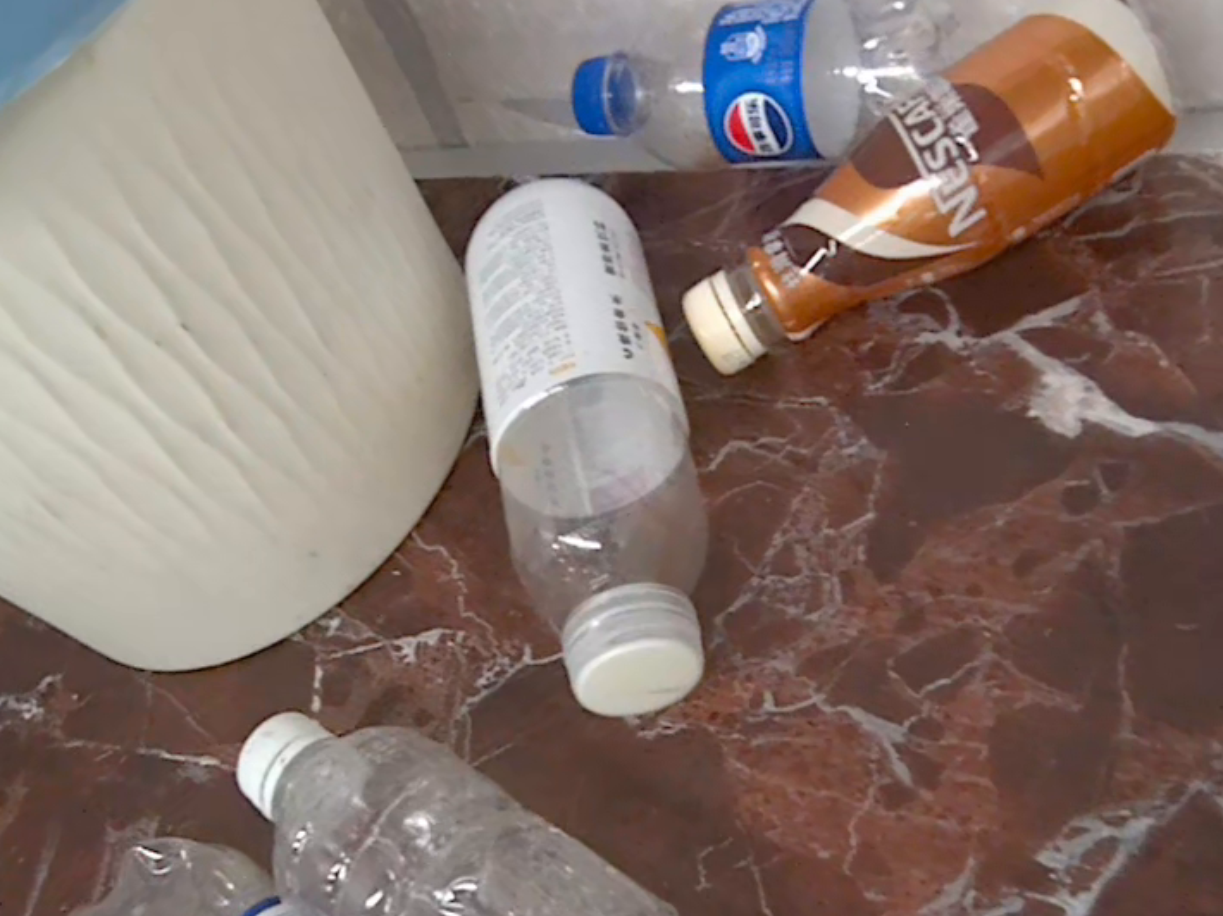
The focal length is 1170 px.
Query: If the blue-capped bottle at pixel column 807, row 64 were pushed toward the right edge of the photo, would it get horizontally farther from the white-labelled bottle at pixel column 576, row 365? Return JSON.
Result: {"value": "yes"}
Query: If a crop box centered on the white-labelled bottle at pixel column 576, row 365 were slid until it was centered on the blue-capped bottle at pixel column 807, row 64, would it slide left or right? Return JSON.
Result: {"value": "right"}
